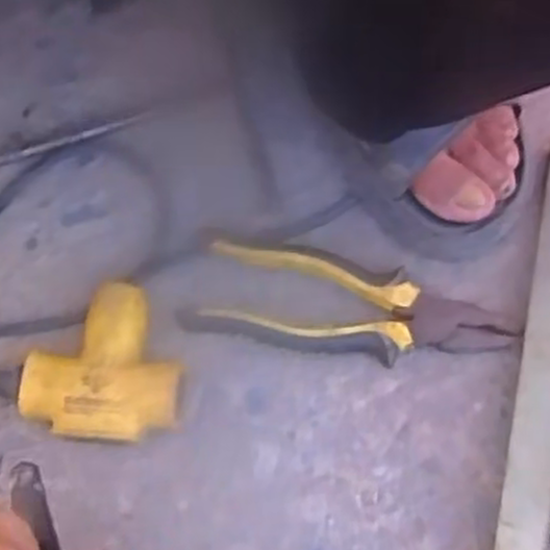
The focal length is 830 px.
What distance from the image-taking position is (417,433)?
0.478 m

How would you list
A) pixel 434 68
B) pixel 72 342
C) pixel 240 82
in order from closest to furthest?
1. pixel 434 68
2. pixel 72 342
3. pixel 240 82

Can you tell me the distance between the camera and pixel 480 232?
0.491 metres

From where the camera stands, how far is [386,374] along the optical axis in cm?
48.8

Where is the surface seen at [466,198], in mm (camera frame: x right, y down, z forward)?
(112, -45, 481)

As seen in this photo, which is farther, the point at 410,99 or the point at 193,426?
the point at 193,426

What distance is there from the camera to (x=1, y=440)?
1.587 feet

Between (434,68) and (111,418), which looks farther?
(111,418)

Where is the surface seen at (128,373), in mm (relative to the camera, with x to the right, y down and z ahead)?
(-79, 54, 453)

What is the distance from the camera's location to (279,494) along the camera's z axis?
1.543 feet

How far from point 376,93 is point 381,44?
0.081 feet

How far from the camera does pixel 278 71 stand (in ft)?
1.792

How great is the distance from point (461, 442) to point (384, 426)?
47 millimetres

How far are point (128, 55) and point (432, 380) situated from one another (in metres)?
0.291

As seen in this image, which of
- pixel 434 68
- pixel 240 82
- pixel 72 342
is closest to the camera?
pixel 434 68

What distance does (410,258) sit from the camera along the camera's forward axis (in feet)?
1.669

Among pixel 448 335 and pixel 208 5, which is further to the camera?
pixel 208 5

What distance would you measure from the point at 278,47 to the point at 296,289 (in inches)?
6.42

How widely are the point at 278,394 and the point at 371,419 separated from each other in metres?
0.057

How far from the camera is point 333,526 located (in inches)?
18.28

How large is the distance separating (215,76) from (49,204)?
0.444 feet

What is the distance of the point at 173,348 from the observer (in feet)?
1.607

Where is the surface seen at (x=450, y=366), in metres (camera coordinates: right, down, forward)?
(0.106, 0.055, 0.489)
